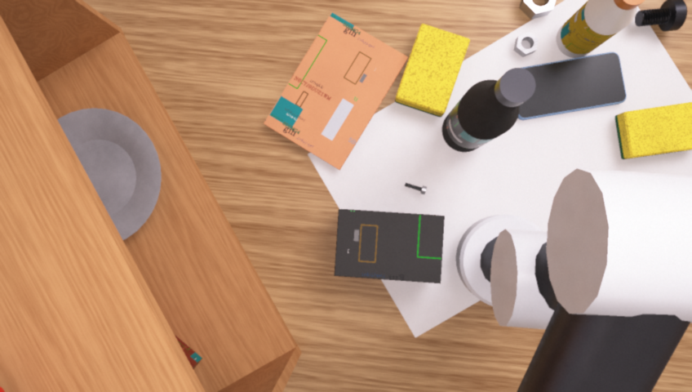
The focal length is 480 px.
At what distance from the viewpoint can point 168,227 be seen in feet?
2.108

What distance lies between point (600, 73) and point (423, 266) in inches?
13.57

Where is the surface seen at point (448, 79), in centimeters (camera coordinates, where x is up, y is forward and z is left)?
(14.9, 61.1, -13.1)

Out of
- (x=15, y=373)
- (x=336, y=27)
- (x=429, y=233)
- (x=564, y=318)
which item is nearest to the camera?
(x=564, y=318)

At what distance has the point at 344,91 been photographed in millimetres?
635

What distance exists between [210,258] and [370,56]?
0.344 m

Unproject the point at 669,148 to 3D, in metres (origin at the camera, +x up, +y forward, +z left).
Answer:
(0.060, 0.597, -0.404)

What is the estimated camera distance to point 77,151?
0.648m

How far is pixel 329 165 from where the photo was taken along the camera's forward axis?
64.5 centimetres

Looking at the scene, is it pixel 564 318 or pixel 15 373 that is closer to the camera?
pixel 564 318

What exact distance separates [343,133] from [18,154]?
370mm

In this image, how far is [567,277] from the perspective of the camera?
299 millimetres

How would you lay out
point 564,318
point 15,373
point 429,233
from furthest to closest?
point 429,233
point 15,373
point 564,318

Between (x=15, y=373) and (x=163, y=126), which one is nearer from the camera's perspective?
(x=15, y=373)

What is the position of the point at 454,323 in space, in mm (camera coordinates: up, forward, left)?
(-169, 631, -144)

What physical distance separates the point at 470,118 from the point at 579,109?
0.223 m

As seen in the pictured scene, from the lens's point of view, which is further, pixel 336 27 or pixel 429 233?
pixel 336 27

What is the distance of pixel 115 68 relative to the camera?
0.652 metres

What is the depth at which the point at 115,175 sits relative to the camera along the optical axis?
64.4 cm

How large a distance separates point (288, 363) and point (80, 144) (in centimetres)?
40.5

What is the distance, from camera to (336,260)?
0.576 m

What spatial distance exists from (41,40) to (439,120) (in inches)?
20.04

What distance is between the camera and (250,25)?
2.152ft
